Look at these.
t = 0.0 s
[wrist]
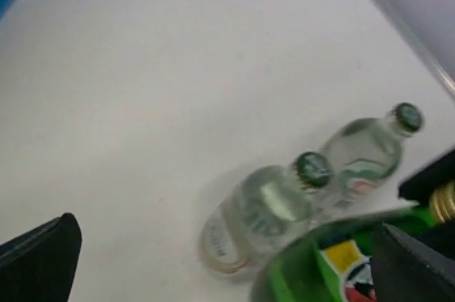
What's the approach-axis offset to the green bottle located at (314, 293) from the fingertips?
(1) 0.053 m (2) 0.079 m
1
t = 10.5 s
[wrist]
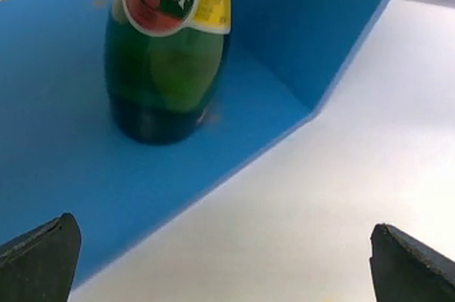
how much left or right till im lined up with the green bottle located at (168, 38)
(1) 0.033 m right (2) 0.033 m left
2
